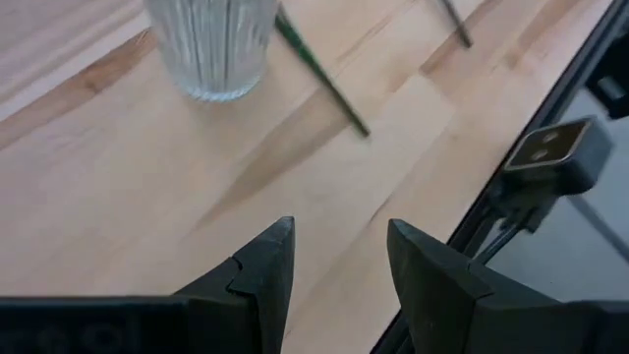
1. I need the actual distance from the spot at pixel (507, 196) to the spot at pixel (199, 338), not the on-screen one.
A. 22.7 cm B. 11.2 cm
A.
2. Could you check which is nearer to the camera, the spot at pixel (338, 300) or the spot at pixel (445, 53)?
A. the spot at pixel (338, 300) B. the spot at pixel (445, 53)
A.
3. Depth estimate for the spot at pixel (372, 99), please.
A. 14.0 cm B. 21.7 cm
B.
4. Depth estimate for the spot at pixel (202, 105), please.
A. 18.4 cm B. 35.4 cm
A.
